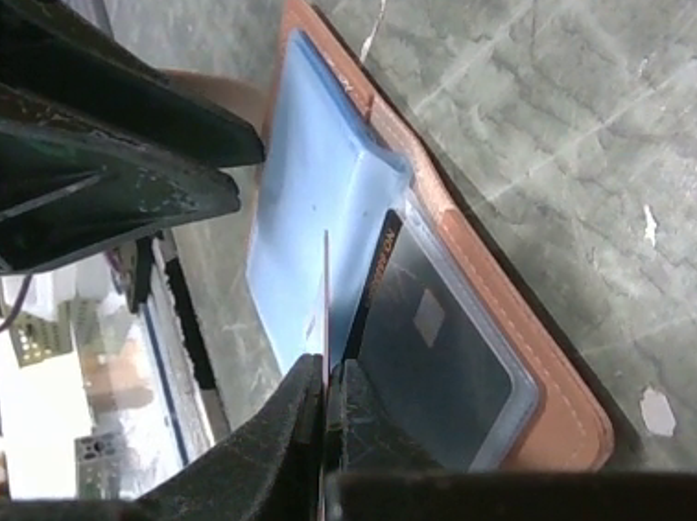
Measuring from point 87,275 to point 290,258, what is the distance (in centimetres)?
63.6

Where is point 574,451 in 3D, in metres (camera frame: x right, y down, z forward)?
(0.038, 0.032, 0.120)

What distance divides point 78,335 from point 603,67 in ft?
3.199

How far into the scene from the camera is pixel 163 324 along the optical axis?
0.452m

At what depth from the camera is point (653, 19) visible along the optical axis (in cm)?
10.9

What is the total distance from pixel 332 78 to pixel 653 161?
0.104 m

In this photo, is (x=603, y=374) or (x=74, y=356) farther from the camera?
(x=74, y=356)

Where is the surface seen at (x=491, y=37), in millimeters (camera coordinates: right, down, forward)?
(28, -44, 143)

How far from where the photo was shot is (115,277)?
1.923 feet

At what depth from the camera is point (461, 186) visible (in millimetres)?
156

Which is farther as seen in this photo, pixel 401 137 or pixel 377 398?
pixel 401 137

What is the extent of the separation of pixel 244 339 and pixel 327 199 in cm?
13.1

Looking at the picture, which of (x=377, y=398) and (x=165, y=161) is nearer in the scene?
(x=377, y=398)

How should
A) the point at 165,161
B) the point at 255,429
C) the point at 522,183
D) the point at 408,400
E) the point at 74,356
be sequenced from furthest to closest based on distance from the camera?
the point at 74,356 > the point at 165,161 > the point at 408,400 > the point at 522,183 > the point at 255,429

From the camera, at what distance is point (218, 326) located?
13.49 inches

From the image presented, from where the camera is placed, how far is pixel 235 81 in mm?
259

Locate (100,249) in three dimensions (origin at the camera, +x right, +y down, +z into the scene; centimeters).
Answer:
(-7.9, -0.3, 23.2)

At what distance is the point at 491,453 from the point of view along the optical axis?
137 millimetres

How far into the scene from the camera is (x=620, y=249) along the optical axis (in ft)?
0.388

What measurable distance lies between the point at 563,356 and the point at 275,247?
5.06 inches

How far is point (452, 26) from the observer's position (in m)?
0.154

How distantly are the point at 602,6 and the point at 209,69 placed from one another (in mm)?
225

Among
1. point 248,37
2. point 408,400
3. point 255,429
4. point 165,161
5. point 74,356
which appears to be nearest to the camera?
point 255,429
